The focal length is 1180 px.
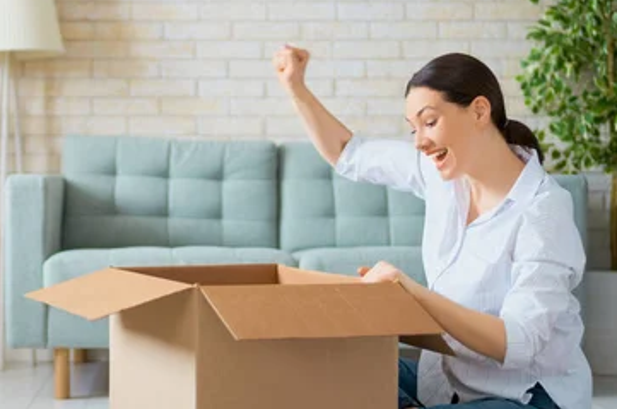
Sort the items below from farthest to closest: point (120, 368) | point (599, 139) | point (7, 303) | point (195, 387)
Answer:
1. point (599, 139)
2. point (7, 303)
3. point (120, 368)
4. point (195, 387)

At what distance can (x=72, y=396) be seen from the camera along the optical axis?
3.49 m

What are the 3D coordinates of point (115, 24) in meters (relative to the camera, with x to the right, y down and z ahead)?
(-0.70, -0.65, 4.27)

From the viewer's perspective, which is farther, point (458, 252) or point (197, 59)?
point (197, 59)

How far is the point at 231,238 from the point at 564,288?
200 cm

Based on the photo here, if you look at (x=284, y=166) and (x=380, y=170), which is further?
(x=284, y=166)

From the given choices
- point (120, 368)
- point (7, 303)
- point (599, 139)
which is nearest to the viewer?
point (120, 368)

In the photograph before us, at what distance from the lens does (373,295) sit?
75.8 inches

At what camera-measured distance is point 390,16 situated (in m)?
4.35

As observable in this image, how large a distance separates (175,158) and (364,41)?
85 centimetres

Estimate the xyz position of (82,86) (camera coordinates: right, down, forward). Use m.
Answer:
(-0.82, -0.43, 4.25)

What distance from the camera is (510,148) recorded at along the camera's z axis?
234 cm

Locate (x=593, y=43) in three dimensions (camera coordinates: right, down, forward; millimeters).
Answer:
(971, -546, 4100)

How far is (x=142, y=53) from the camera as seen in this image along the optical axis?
4.28 meters

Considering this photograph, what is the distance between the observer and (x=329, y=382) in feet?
6.53

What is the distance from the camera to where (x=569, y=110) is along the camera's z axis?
411cm

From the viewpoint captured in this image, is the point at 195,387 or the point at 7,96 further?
the point at 7,96

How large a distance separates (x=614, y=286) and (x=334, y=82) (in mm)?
1219

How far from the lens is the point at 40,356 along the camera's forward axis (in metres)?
4.20

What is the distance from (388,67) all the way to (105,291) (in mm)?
2443

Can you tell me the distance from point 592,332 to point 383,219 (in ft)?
2.62

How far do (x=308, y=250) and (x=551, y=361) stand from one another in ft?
5.10

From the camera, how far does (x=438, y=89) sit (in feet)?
7.17
